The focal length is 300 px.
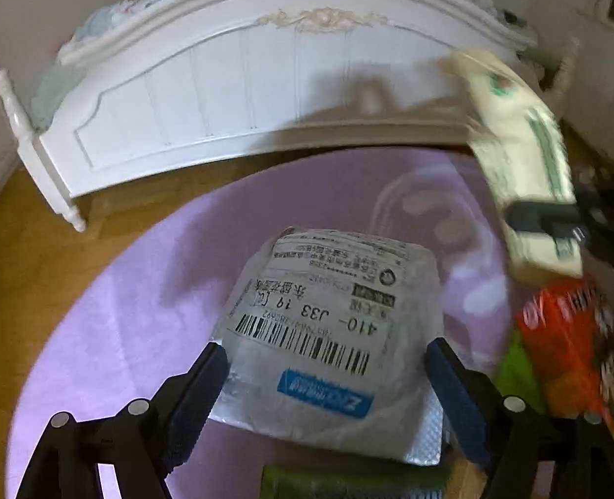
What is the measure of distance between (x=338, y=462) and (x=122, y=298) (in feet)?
0.415

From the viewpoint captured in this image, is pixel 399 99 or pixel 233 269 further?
pixel 399 99

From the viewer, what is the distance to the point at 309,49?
2.163 feet

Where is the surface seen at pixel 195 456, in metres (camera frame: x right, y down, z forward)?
(-0.046, 0.082, 0.095)

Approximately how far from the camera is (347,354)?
0.103 meters

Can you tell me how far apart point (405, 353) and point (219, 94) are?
0.813 m

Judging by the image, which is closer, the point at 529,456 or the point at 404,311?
the point at 529,456

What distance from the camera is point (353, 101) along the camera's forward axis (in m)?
0.805

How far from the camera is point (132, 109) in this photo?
0.674 m

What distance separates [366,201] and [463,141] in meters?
1.012

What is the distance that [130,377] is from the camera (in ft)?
0.364

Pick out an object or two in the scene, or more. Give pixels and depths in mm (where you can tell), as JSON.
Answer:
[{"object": "white bed footboard", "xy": [283, 85], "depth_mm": 735}, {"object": "grey courier bag", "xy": [332, 331], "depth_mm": 107}, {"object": "red snack packet", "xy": [578, 356]}]

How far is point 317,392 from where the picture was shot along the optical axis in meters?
0.098

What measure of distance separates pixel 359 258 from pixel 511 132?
103 mm

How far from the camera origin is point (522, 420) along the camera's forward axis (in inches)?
2.17

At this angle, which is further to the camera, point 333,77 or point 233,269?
point 333,77

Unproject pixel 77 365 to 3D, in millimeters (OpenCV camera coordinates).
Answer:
(-115, 55, 110)

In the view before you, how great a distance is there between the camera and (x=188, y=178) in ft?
3.460
